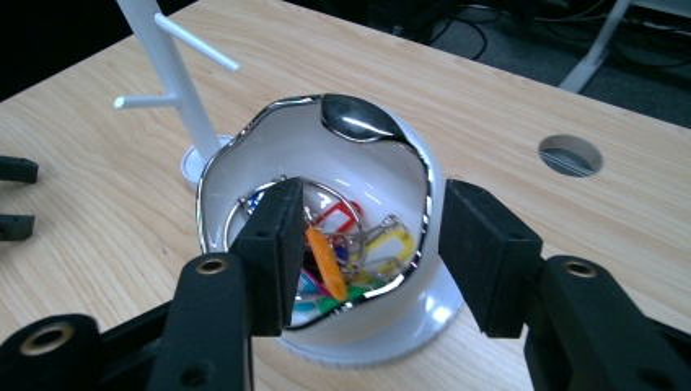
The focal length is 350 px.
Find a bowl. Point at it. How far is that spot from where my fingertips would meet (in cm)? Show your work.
Where the fingertips would meet: pixel (372, 222), depth ≈ 11.2 cm
Bowl: pixel (387, 245), depth ≈ 21.1 cm
Forward = object depth − fingertip depth = 21.1 − 11.2 = 9.9 cm
Right of the fingertips ≈ 1.7 cm
Down from the fingertips ≈ 2.1 cm
Total distance = √(forward² + right² + down²) = √(9.9² + 1.7² + 2.1²) = 10.3 cm
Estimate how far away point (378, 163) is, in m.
0.218
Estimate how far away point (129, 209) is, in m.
0.299
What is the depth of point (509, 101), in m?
0.345
